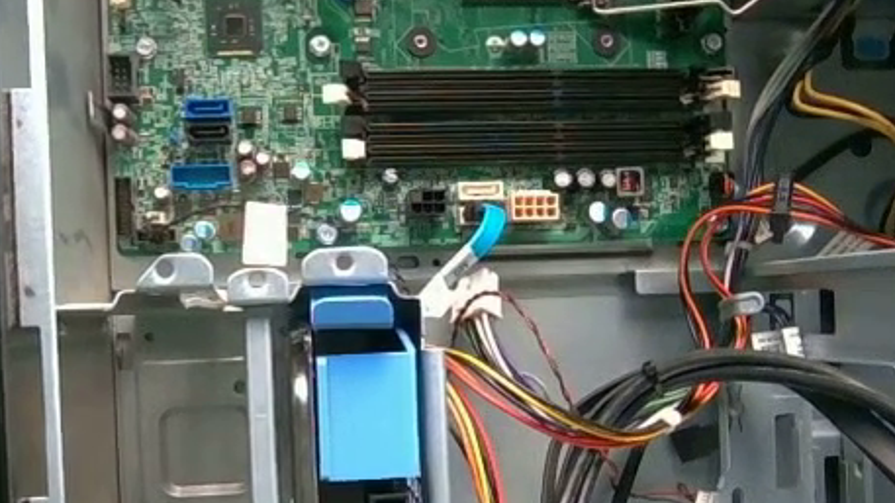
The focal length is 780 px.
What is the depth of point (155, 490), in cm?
30.9
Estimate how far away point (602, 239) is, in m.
0.311
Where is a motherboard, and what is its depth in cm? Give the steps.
Pixel: (365, 44)
Edge pixels: (108, 45), (723, 45)
Size in pixels = 723 − 108 = 615 px
Real size ≈ 24.3 cm
Depth = focal length × real size ÷ size in pixels = 780 × 24.3 ÷ 615 = 30.8 cm
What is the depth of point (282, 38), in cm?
29.8
